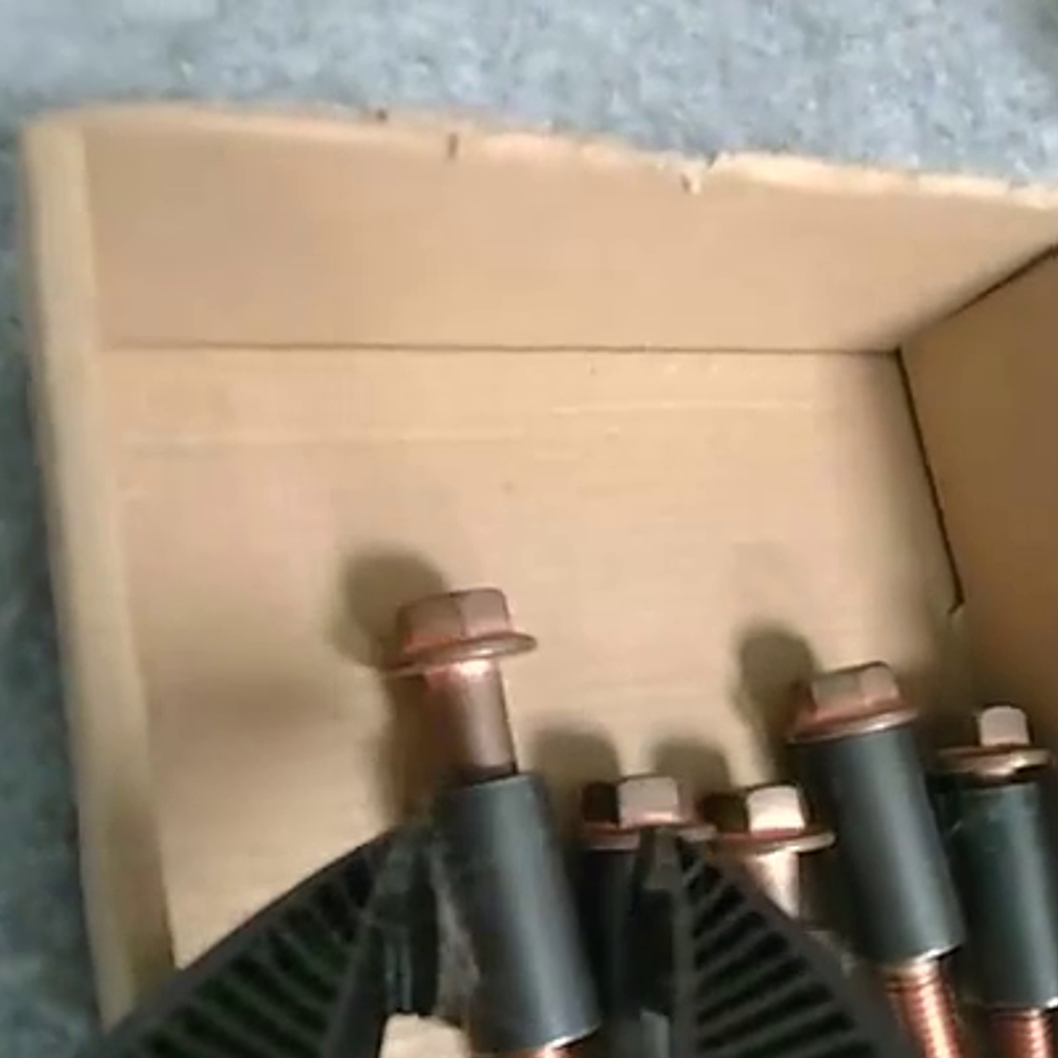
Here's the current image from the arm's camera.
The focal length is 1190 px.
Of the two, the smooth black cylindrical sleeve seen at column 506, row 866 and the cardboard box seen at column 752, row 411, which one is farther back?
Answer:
The cardboard box
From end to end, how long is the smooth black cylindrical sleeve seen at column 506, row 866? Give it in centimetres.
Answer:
About 3.3cm
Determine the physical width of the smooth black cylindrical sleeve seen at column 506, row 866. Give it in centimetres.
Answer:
About 1.4cm
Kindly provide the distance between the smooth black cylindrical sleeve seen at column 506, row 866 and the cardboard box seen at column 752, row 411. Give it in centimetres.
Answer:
About 9.6cm
